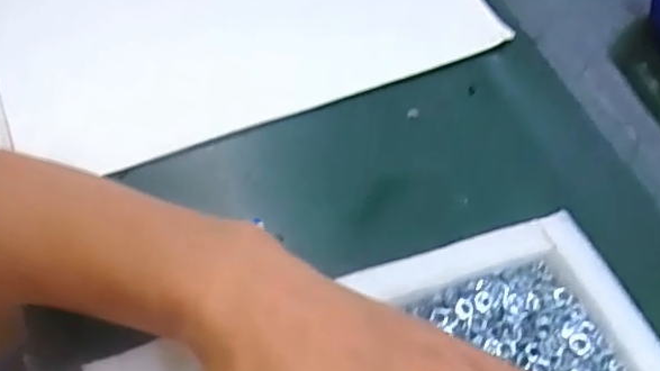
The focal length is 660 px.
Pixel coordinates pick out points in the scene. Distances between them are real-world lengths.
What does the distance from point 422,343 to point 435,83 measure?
0.869 ft

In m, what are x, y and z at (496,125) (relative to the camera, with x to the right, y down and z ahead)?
(0.120, -0.044, 0.487)

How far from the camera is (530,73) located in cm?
50.0

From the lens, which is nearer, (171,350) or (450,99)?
(171,350)

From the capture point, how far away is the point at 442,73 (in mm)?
506

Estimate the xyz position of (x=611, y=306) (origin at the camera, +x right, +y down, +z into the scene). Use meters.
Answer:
(0.157, 0.067, 0.388)

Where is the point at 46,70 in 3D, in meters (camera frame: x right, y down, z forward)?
(-0.407, -0.165, 0.920)

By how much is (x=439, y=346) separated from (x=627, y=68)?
15.43 inches

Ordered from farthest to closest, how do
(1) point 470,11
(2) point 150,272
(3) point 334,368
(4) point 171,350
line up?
(1) point 470,11 → (4) point 171,350 → (2) point 150,272 → (3) point 334,368

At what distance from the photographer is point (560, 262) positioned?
1.304 ft

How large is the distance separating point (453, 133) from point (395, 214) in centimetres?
7.3

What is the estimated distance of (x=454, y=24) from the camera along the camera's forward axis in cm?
67.5

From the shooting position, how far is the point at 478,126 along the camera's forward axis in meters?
0.488

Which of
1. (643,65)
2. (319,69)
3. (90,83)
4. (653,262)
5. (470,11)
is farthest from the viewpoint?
(90,83)

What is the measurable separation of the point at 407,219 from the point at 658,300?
0.163 m

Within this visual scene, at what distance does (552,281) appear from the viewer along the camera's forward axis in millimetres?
395

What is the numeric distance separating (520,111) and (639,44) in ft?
0.534

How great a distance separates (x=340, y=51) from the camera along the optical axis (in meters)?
0.730

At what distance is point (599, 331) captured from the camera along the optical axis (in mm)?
379

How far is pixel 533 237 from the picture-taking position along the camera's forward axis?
1.304 ft

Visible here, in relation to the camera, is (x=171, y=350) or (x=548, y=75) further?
(x=548, y=75)

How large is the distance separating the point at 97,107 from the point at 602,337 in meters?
0.777
